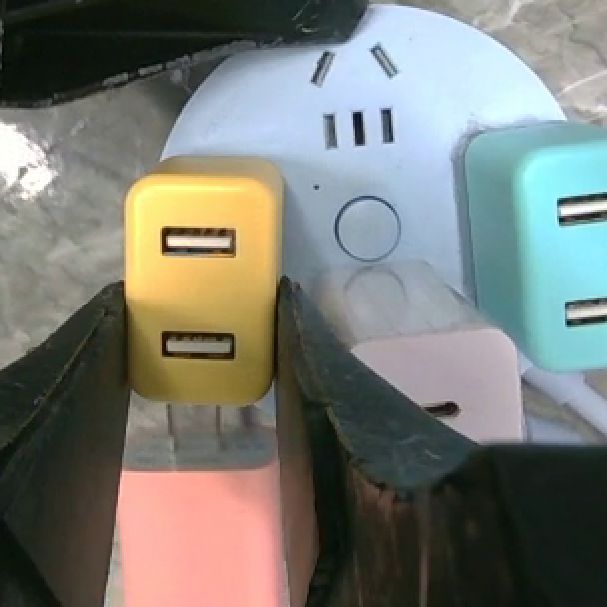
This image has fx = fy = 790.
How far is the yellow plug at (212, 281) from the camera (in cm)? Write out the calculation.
True size ≈ 2.6 cm
Edges: (124, 281), (278, 281)
Size in the image = 278 − 124 = 154 px
Distance from the camera = focal length × true size ÷ size in the image = 790 × 2.6 ÷ 154 = 13.3 cm
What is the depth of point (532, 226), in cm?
13.3
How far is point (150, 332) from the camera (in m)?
0.116
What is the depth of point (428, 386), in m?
0.126
